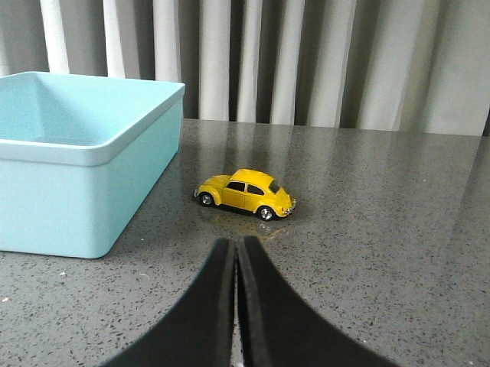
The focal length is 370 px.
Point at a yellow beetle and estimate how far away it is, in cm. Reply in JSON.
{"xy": [250, 190], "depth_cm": 40.3}
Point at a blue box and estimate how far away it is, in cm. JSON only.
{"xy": [66, 213], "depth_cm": 29.6}
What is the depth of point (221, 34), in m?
0.724
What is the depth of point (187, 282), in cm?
30.2
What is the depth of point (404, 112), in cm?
76.5
